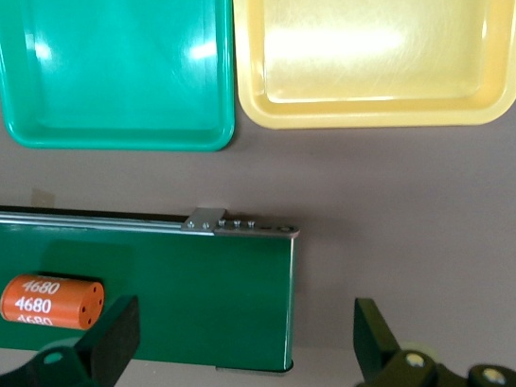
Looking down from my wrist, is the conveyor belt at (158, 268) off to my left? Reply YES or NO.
YES
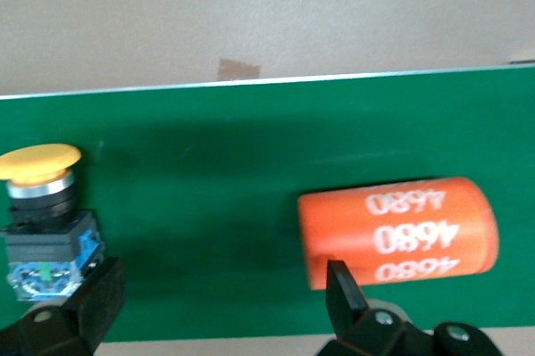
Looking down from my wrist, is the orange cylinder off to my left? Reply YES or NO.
NO
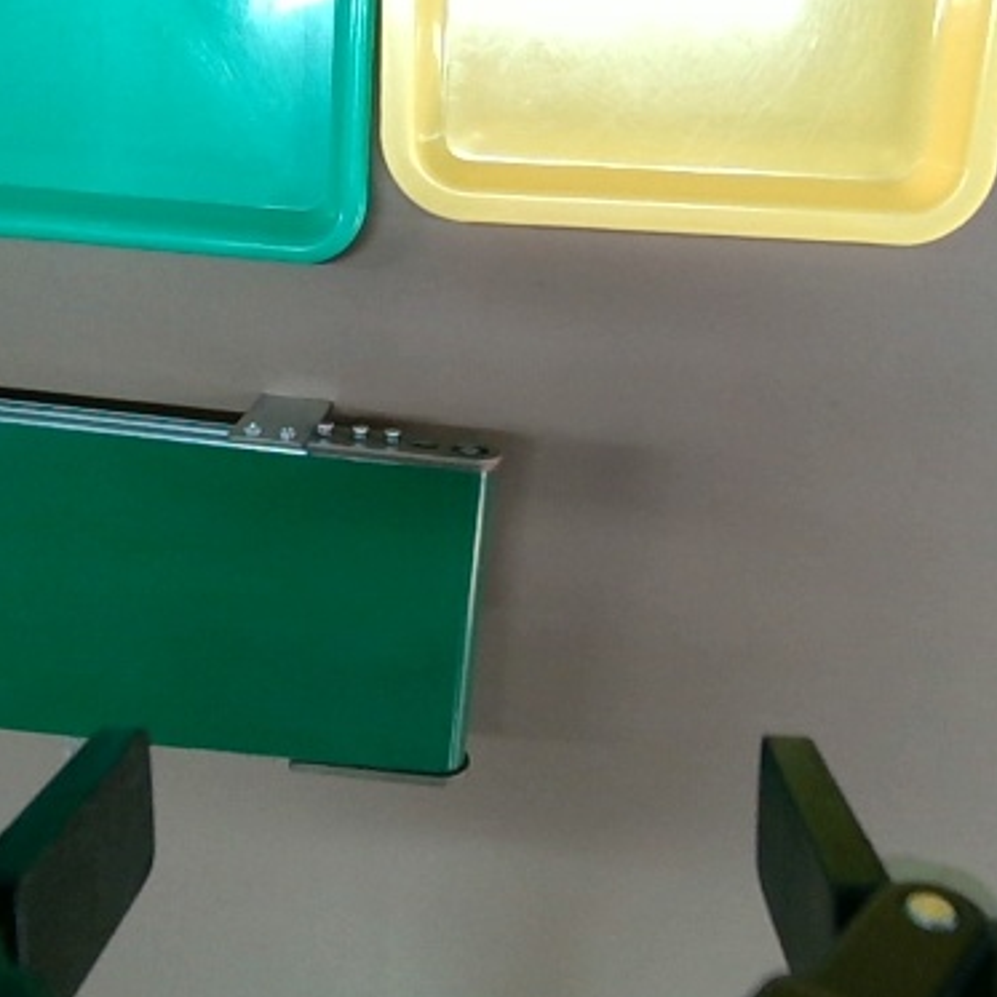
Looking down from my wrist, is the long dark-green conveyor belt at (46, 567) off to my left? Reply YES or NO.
YES
